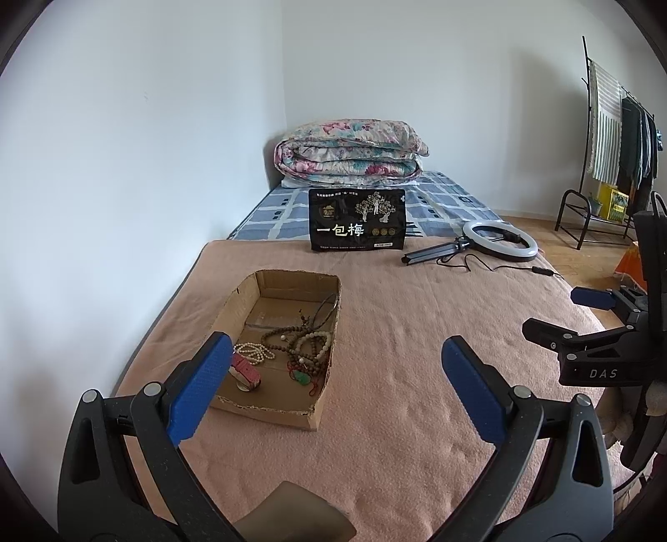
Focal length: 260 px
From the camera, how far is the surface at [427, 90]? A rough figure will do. 52 inches.
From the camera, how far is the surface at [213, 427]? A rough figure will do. 10 inches.
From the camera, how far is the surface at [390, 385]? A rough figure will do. 13 inches.
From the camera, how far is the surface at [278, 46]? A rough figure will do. 45 inches.
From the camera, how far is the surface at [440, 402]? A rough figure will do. 11 inches.
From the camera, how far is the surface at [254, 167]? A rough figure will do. 40 inches.
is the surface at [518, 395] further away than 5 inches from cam No
